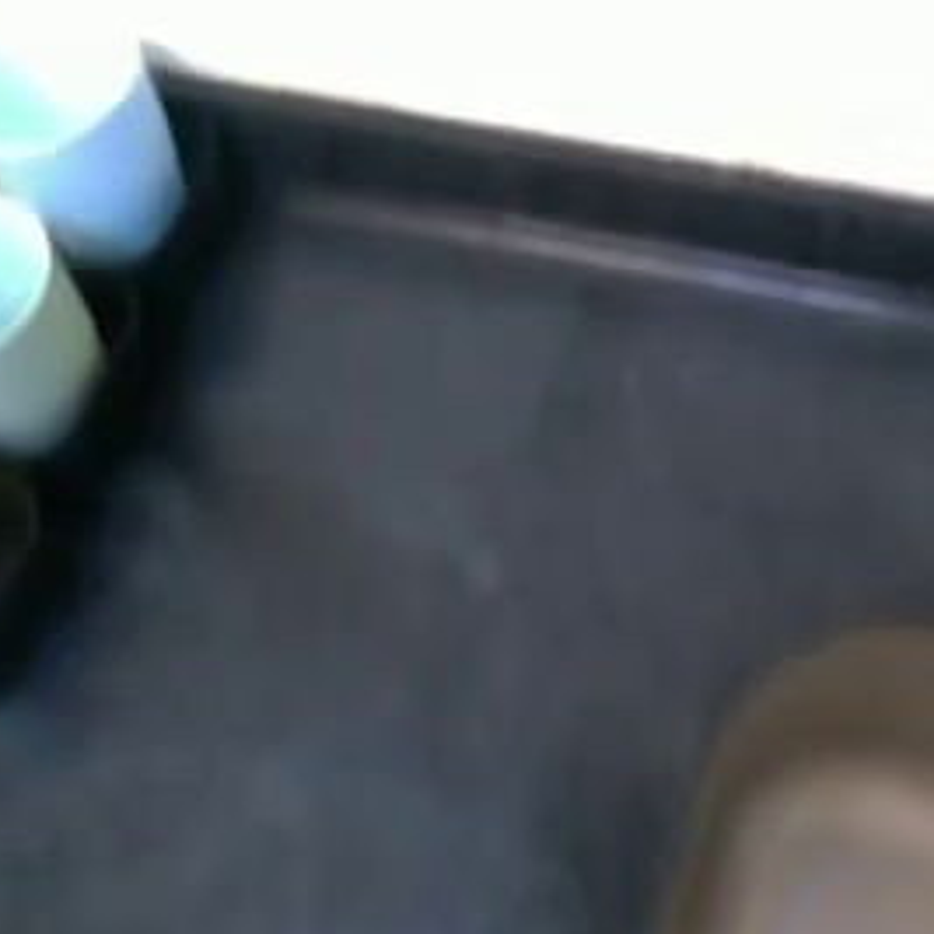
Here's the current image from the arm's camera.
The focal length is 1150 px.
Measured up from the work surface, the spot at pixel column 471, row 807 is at 0 mm.
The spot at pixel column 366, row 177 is 19 mm above the work surface.
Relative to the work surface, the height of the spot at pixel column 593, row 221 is 15 mm.
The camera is 385 mm above the work surface.
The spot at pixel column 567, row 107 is 59 mm above the work surface.
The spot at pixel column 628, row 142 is 49 mm above the work surface.
